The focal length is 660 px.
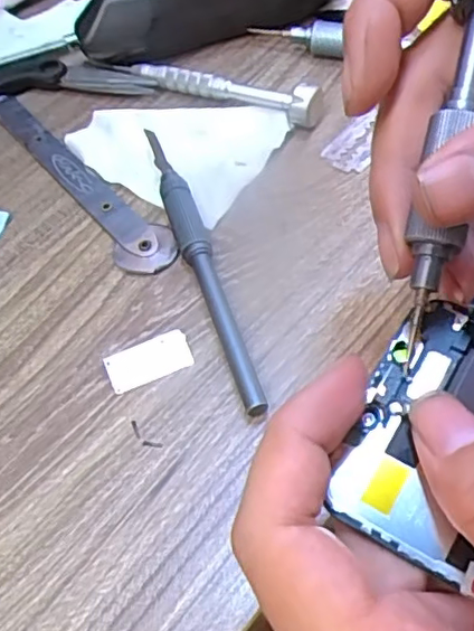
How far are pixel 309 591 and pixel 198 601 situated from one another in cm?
7.8

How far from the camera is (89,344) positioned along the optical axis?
25.6 centimetres

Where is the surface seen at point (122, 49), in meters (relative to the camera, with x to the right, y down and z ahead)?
(-0.058, -0.135, 0.340)

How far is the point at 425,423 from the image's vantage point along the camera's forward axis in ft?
0.534

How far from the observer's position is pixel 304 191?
29.1 cm

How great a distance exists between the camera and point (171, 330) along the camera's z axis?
0.837 ft

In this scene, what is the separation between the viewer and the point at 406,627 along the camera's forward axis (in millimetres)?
130

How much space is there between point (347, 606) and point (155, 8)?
297 millimetres

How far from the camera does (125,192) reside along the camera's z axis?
300 millimetres

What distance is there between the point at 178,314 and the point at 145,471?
6.5cm

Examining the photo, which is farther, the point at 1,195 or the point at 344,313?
the point at 1,195

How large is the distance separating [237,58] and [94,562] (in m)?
0.261

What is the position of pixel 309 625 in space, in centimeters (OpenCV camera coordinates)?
(1.4, 6.2, 12.9)

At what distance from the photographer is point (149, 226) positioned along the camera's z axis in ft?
0.934

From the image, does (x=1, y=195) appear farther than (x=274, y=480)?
Yes

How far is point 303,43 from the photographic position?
34.3 centimetres

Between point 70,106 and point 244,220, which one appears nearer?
point 244,220

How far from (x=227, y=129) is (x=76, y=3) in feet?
0.496

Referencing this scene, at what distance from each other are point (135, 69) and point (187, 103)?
1.28 inches

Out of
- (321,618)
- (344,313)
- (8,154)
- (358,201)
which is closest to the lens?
(321,618)

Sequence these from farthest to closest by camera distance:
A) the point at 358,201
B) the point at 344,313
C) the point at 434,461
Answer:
the point at 358,201 → the point at 344,313 → the point at 434,461

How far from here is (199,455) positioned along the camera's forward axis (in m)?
0.226

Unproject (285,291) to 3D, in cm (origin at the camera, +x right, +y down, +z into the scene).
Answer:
(1.9, -1.0, 26.2)
